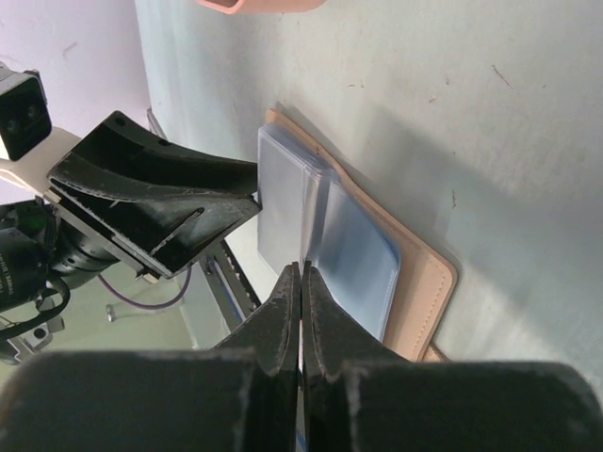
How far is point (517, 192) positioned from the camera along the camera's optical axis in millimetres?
113

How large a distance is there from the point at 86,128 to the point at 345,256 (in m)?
0.777

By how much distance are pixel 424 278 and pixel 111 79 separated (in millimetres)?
790

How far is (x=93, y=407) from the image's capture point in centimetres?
3.0

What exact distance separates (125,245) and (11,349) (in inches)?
28.93

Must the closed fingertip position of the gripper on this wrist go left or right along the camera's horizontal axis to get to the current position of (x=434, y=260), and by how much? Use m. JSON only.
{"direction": "right", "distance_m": 0.048}

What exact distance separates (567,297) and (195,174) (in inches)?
9.06

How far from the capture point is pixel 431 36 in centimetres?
12.8

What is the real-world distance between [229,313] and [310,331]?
42.9 cm

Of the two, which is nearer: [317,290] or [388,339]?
[317,290]

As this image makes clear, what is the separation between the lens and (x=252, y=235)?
0.355 meters

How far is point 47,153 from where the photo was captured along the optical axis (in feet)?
0.893

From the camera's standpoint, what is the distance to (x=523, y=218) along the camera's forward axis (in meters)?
0.113

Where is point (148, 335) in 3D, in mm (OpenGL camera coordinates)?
(-420, -301, -1117)

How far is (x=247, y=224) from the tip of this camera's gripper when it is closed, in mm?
221

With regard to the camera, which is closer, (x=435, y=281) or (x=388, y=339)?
(x=435, y=281)

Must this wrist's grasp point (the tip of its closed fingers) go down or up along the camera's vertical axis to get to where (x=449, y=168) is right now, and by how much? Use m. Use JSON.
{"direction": "up", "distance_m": 0.036}

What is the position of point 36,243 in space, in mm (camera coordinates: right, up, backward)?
(-195, -13, -298)

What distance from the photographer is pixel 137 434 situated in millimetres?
29

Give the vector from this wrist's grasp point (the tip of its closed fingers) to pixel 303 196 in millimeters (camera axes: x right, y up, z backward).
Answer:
(1, 32, -52)

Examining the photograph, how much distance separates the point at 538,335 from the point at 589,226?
0.038 m

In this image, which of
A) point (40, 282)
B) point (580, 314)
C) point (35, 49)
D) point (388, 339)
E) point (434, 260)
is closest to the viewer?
point (580, 314)

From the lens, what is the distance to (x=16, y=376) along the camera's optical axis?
33 millimetres

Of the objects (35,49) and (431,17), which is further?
(35,49)

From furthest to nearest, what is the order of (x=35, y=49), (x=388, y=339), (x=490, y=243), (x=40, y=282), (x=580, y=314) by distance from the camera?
(x=35, y=49), (x=40, y=282), (x=388, y=339), (x=490, y=243), (x=580, y=314)

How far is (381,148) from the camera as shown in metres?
0.165

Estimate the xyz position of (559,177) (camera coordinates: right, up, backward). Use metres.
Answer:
(0.065, 0.012, -0.101)
